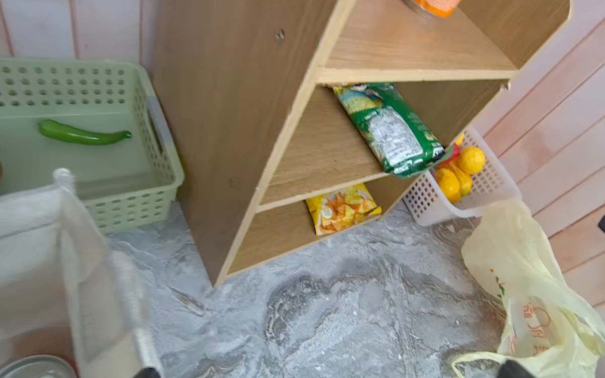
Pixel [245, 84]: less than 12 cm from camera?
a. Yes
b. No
b.
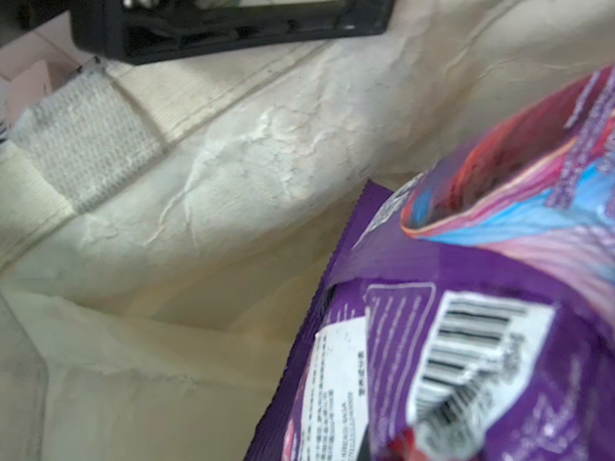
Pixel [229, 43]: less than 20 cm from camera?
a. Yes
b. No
a.
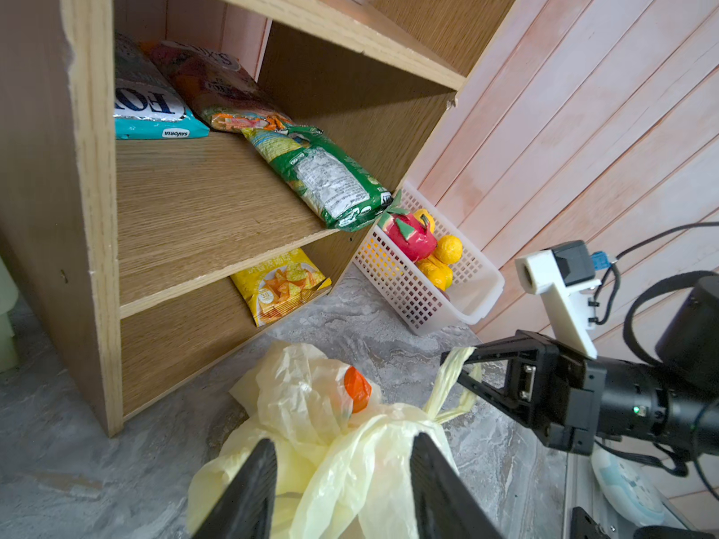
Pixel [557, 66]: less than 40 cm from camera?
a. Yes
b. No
b.
